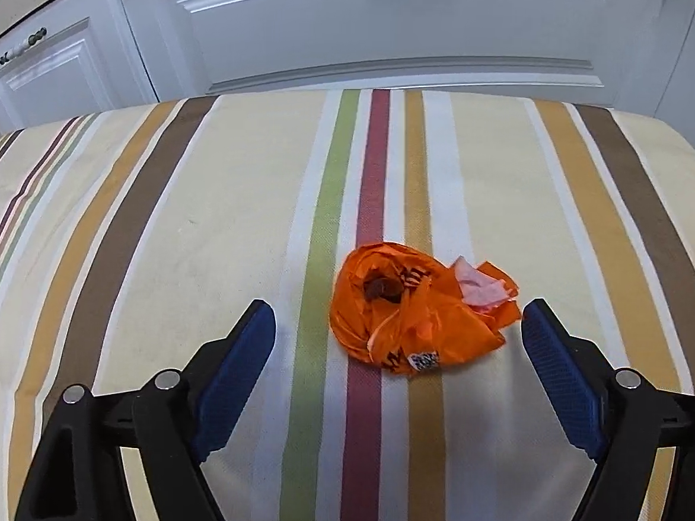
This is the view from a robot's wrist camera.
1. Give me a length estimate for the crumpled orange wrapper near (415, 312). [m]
0.060 m
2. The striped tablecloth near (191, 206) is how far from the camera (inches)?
6.7 in
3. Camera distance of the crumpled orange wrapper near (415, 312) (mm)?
112 mm
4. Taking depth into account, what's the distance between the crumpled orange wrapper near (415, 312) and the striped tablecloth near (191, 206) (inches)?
5.2 in
